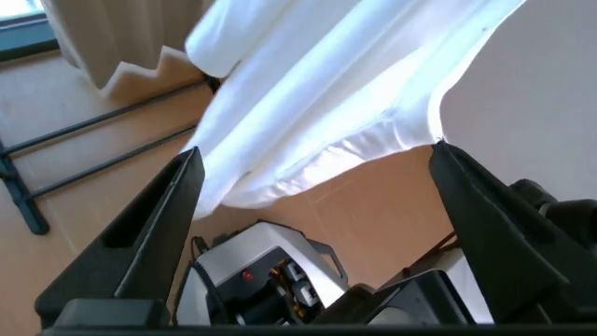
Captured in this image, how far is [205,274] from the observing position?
2.958 ft

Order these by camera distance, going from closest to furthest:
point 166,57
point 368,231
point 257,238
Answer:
1. point 257,238
2. point 166,57
3. point 368,231

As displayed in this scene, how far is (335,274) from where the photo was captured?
3.520 feet

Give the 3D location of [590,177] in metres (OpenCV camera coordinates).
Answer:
(1.159, 0.032, 1.178)

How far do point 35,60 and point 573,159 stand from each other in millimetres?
2063

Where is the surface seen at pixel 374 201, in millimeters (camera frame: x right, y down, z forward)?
(389, 155, 1489)

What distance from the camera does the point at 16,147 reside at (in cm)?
98.7

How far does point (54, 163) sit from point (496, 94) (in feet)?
5.772

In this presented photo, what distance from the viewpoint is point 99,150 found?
1.096 metres

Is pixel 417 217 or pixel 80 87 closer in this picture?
pixel 80 87

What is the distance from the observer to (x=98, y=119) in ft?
3.618

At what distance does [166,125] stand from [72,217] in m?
0.454

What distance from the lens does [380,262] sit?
4.674ft

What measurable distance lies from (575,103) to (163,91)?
5.161 ft

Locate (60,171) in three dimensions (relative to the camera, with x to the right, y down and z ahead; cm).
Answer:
(-81.1, 0.6, 104.0)

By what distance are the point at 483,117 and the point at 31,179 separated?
182.8 centimetres

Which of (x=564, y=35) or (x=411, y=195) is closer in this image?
(x=564, y=35)

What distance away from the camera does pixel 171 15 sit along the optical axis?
3.394ft

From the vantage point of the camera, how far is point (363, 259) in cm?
139.9

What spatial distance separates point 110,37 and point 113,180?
1.593ft

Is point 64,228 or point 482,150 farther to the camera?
point 482,150

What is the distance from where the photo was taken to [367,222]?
1.447 meters

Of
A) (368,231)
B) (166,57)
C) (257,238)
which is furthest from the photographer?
(368,231)
